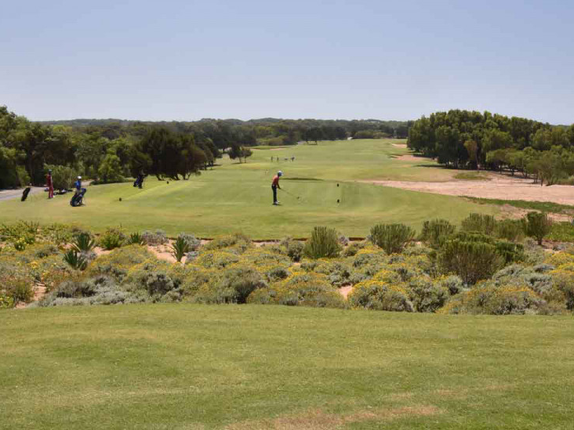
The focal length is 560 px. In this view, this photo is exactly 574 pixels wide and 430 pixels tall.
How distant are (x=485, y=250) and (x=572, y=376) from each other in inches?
343

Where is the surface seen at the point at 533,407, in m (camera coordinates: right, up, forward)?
(2.20, -1.72, 4.84)

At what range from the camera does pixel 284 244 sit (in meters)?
19.0

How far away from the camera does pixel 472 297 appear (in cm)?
1069

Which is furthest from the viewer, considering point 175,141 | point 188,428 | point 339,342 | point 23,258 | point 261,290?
point 175,141

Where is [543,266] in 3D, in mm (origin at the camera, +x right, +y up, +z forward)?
(6721, -1355, 14187)

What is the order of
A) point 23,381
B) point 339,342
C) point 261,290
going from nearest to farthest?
point 23,381 < point 339,342 < point 261,290

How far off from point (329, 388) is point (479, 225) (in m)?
16.9

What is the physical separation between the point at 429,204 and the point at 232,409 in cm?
2532

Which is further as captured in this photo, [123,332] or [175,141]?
[175,141]

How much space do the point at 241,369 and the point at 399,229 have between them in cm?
1320

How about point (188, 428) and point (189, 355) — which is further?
point (189, 355)

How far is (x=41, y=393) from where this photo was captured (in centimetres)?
538

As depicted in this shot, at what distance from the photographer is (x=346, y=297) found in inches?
482

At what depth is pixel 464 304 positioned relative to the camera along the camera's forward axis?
10.5 m

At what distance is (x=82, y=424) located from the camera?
4700 mm

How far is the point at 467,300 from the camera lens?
10.6 metres

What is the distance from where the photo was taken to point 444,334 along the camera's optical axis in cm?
743

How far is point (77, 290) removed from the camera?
1217 cm

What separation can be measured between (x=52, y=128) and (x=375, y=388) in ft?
241

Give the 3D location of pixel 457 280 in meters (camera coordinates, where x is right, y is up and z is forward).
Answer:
(4.03, -1.56, 12.91)

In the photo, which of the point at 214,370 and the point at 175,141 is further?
the point at 175,141

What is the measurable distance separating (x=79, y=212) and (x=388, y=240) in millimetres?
14365
